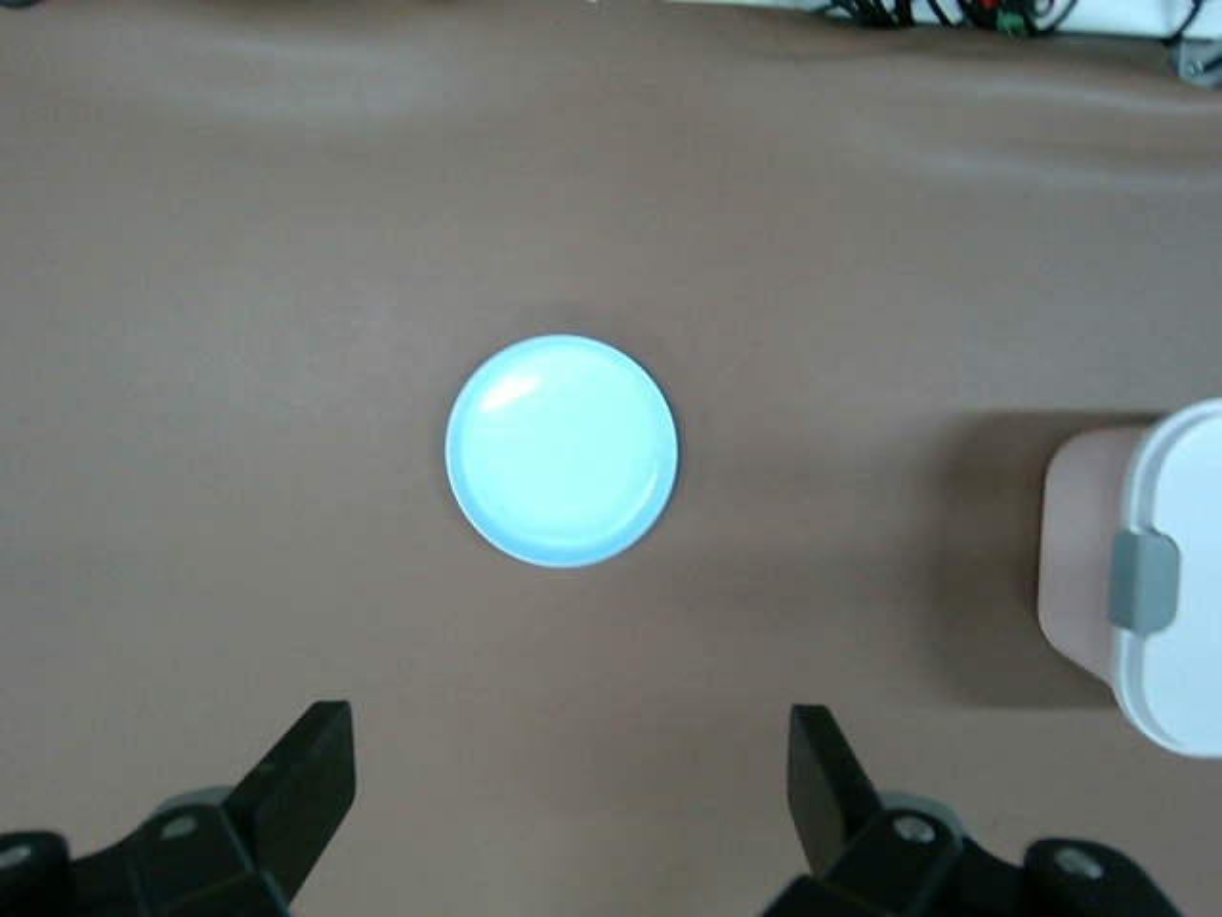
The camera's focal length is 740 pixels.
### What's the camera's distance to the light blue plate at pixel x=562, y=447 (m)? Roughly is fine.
0.61 m.

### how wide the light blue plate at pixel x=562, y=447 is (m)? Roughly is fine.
0.19 m.

